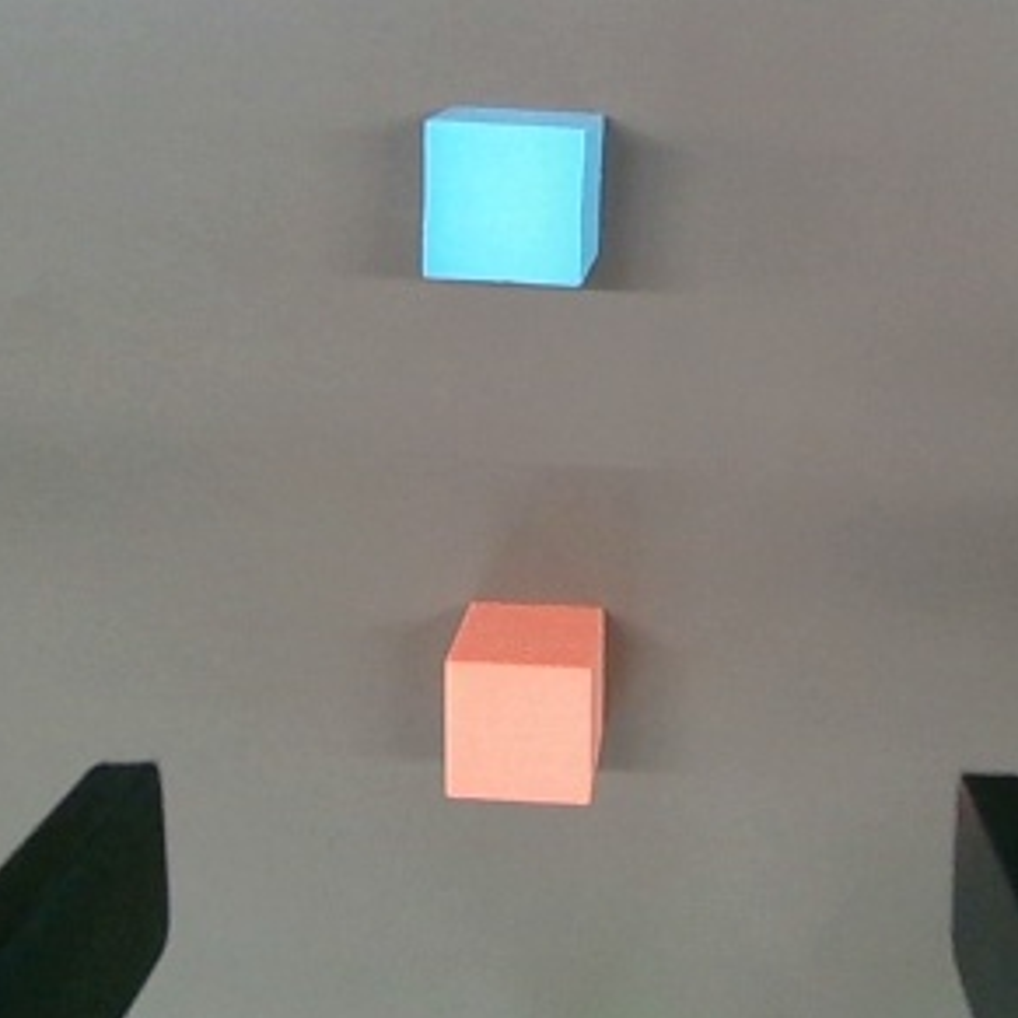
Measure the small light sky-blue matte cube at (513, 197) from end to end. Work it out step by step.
Actual span ≈ 6.5 cm
Endpoints: (425, 197), (599, 197)
Apparent span = 599 − 425 = 174 px
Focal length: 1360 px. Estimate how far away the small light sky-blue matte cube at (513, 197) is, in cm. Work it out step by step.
Depth = focal length × actual span / apparent span = 1360 × 6.5 / 174 = 50.8 cm
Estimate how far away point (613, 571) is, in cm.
60.1
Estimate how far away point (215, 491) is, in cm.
59.9
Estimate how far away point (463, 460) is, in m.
0.59
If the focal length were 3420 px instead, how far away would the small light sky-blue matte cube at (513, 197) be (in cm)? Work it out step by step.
Depth = focal length × actual span / apparent span = 3420 × 6.5 / 174 = 127.8 cm
